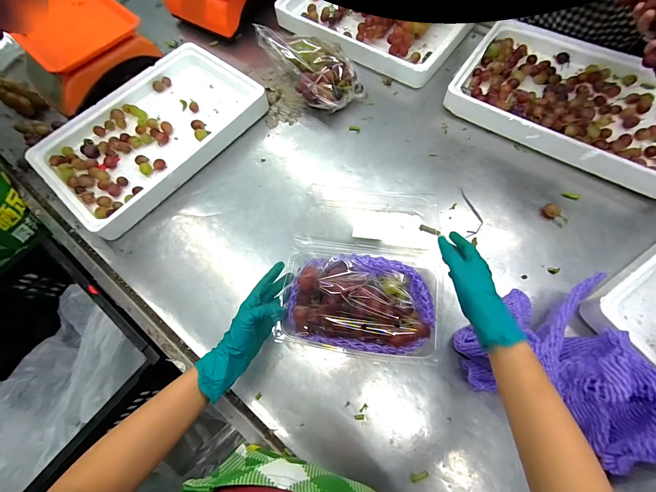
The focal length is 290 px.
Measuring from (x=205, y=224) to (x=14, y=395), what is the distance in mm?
593

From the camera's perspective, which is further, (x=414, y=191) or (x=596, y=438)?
(x=414, y=191)

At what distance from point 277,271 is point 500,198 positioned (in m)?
0.477

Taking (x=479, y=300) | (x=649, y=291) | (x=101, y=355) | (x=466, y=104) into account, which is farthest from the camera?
(x=466, y=104)

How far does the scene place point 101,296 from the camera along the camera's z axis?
0.550m

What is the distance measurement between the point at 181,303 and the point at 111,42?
2.234 feet

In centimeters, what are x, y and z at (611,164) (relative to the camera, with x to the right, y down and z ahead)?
(56.2, -16.2, 57.7)

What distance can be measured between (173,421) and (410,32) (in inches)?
36.40

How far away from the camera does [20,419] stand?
64.6cm

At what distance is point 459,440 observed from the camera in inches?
17.70

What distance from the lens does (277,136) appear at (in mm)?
702

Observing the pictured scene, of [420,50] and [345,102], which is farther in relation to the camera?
[420,50]

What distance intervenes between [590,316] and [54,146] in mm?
1146

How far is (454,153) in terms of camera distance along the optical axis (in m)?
0.658

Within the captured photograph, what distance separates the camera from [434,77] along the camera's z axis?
30.31 inches

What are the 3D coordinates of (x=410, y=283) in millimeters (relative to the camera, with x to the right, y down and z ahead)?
(127, 58, 449)

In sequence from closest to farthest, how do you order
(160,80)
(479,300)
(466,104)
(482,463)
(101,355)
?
(479,300)
(482,463)
(101,355)
(466,104)
(160,80)

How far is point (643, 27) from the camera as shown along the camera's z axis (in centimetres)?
47.0

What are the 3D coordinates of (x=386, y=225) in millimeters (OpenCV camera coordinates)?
(119, -42, 591)

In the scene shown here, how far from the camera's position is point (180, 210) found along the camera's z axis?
2.064 ft

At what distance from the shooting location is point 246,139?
69.7 centimetres

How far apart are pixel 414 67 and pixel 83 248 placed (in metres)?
0.852

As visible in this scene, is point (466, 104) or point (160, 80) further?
point (160, 80)
